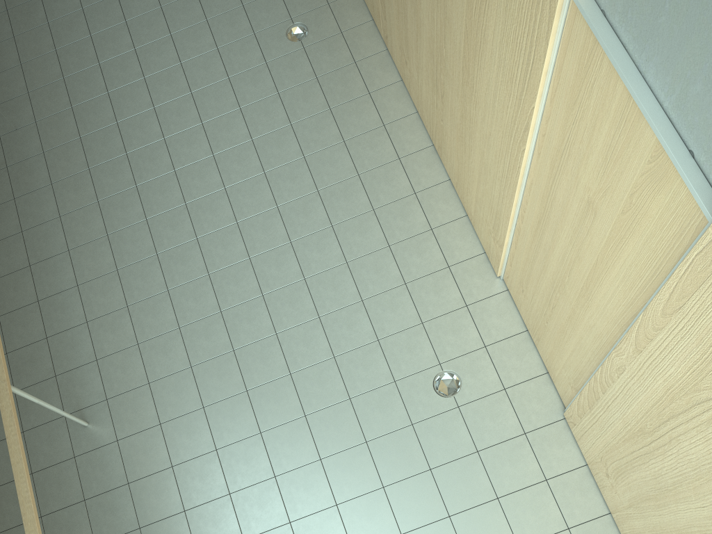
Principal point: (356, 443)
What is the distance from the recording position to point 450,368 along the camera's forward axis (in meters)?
3.94

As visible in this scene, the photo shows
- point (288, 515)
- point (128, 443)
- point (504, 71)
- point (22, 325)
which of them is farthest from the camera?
point (22, 325)

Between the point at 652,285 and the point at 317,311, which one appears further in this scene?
the point at 317,311

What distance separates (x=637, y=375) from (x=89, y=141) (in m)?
4.54

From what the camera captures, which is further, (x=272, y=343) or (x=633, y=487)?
(x=272, y=343)

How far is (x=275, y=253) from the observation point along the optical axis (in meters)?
4.30

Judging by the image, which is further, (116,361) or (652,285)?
(116,361)

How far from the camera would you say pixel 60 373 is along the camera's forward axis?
4.28 metres

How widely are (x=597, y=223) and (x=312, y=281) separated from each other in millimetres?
2173

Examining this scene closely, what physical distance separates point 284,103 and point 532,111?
266 cm

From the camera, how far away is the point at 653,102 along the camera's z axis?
193 centimetres

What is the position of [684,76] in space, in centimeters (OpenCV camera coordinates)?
(99, -111, 178)

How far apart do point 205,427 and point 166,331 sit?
2.63 feet

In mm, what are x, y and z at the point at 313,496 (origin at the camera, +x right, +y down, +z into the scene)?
(-274, 345, 3844)

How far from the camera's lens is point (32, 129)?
15.9 ft

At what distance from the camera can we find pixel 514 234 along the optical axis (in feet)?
11.6

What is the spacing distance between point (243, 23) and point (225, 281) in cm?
233

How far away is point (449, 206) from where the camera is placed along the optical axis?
4.23 m

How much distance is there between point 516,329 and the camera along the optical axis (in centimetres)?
395

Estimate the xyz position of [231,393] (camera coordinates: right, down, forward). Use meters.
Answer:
(-0.86, -0.35, 4.08)

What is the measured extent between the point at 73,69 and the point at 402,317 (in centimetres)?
362

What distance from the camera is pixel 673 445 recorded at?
2.53 metres

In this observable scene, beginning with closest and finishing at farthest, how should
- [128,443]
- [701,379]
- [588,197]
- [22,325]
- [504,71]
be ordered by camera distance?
[701,379]
[588,197]
[504,71]
[128,443]
[22,325]
